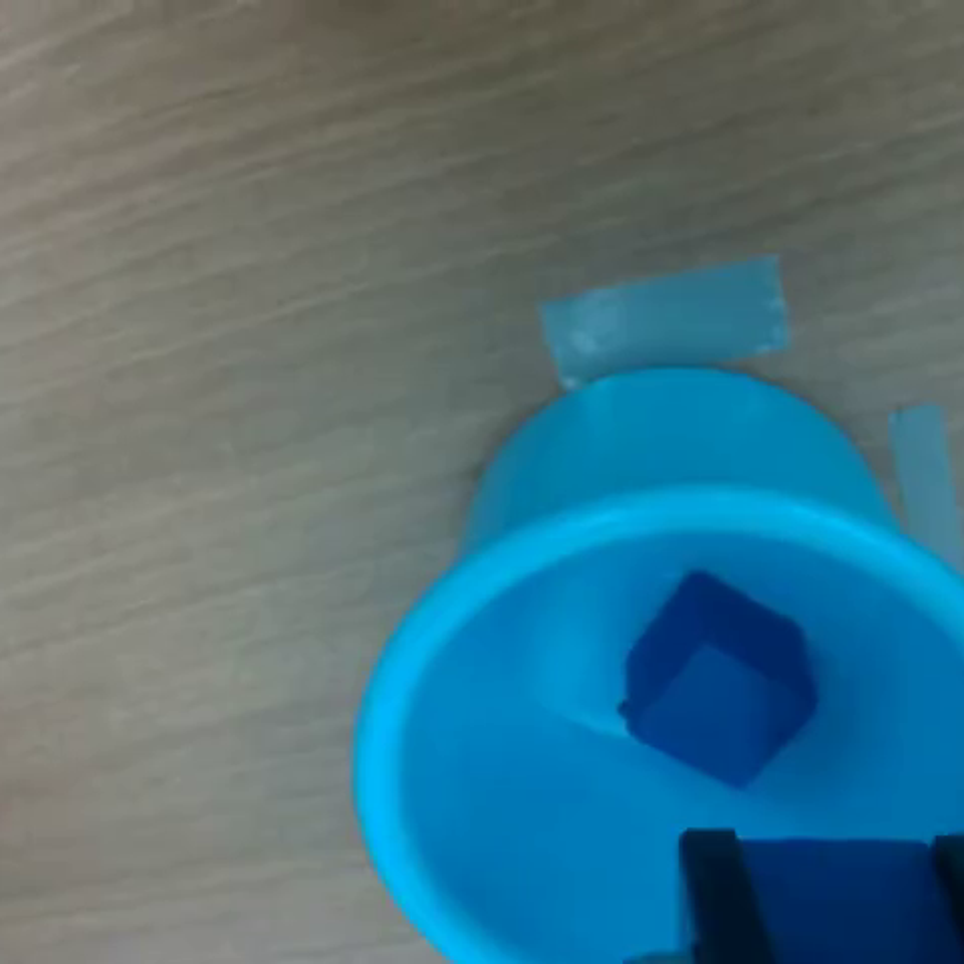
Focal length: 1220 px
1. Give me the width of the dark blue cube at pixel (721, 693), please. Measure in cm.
3.6 centimeters
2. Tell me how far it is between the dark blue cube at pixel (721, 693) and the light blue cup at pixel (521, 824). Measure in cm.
4.3 centimeters
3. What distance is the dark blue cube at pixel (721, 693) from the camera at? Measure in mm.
223 millimeters
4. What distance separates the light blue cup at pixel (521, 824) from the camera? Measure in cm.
22.0 centimeters
